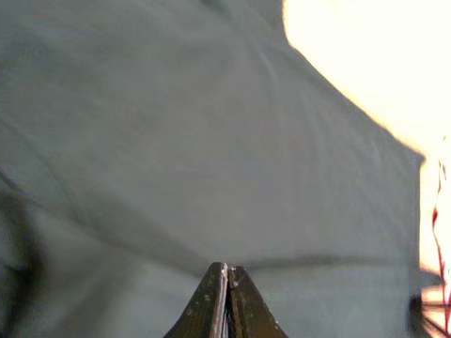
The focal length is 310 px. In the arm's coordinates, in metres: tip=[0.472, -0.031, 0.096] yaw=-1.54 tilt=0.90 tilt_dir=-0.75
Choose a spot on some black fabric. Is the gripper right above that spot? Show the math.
Black fabric: at (163, 125)
Spot straight below the gripper: (104, 245)
Gap right in the image ~ 0.033 m
Gap up in the image ~ 0.077 m
Image right, in the arm's axes = (cos(yaw), sin(yaw)) = (cos(-1.54), sin(-1.54)) = (0.031, -1.000)
Image up, in the arm's axes = (-sin(yaw), cos(yaw)) = (1.000, 0.031)
Move = gap right * image right + gap up * image up = 0.033 * (0.031, -1.000) + 0.077 * (1.000, 0.031) = (0.078, -0.031) m
New position = tip + move = (0.472, -0.031) + (0.078, -0.031) = (0.550, -0.062) m
Length of the move = sqrt(0.078**2 + (-0.031)**2) = 0.084 m
Lined up (within 0.02 m)? 0.084 >= 0.02, so no
